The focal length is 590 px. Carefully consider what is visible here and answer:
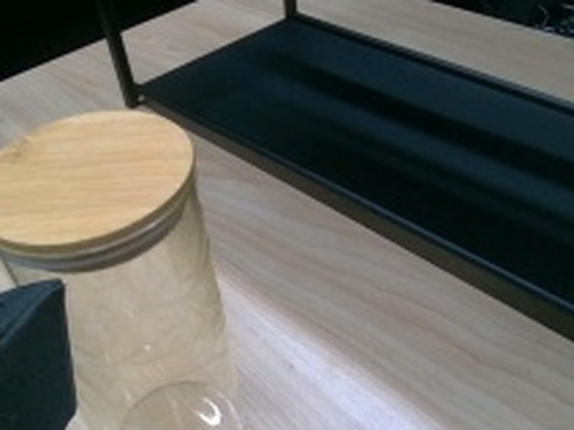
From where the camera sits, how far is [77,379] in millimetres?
197

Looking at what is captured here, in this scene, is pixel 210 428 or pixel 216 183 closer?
pixel 210 428

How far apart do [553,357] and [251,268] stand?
0.574 feet

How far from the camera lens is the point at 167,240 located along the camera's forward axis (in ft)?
0.561

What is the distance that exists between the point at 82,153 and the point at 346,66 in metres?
0.376

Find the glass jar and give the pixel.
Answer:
(115, 300)

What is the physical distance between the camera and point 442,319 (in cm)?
32.0

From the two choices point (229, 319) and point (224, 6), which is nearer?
point (229, 319)

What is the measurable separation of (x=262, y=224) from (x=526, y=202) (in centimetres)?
16.6

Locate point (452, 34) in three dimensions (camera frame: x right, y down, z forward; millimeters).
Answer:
(162, -176, 594)

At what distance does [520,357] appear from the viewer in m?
0.297

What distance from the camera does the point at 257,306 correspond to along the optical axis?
33.7cm

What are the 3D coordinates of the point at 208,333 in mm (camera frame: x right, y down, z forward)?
(-28, 42, 207)

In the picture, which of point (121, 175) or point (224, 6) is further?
point (224, 6)

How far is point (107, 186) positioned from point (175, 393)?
0.265 feet

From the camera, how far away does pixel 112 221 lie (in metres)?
0.159

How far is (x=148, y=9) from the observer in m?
1.669

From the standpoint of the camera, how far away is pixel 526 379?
287mm
